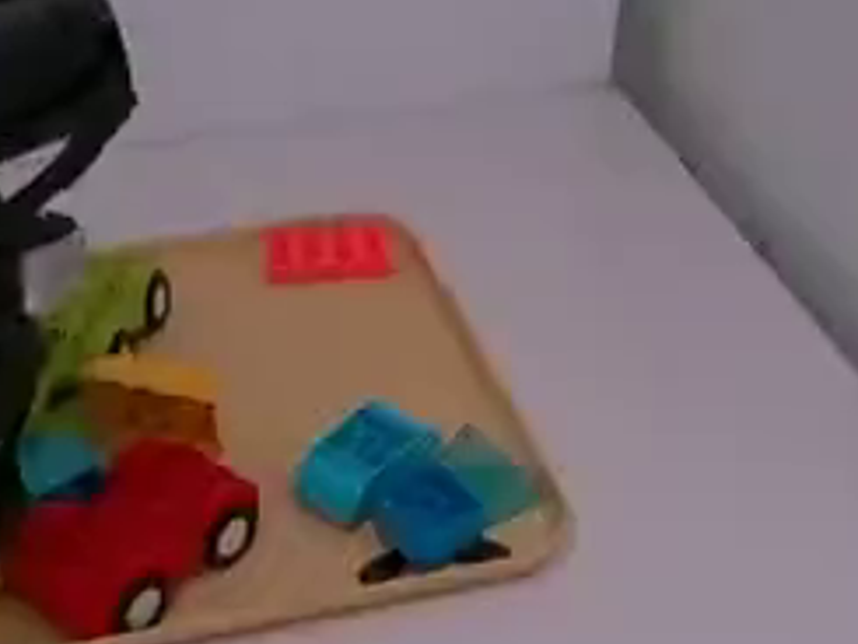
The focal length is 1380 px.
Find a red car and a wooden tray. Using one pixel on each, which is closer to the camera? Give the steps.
Red car: pixel (127, 537), depth ≈ 52.0 cm
Wooden tray: pixel (313, 358), depth ≈ 65.2 cm
Compare the depths: 52.0 < 65.2
Closer: red car
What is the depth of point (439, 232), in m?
0.74
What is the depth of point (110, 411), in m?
0.60
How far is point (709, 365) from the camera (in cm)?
65.1
